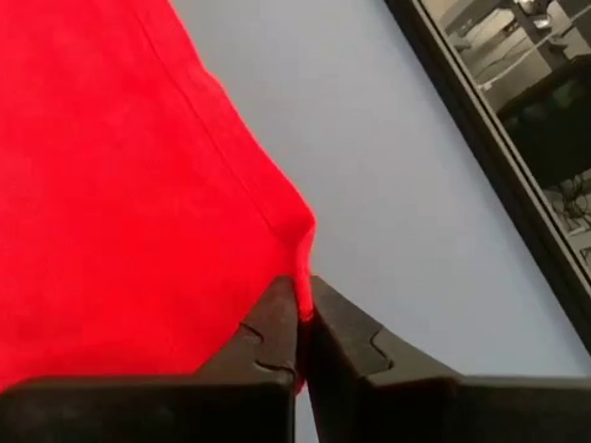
How distant is the point at x=390, y=233 from the point at x=415, y=55 (cm)? Leave out the unit. 17
Is the point at x=229, y=17 nearer to the camera than the point at x=586, y=113, or the other way round? point at x=229, y=17
If I'm looking through this camera, how far away is the point at x=415, y=55 (cm)? Leave out the unit. 33
Is the point at x=228, y=382 nearer the camera than the point at x=507, y=295 is? yes
Can you tell how far the point at x=390, y=233 is from the camera (cm)? Leave out the unit. 24
What distance is there between the point at x=586, y=113 and the point at x=507, y=295 (cm)? Leave out the unit. 193
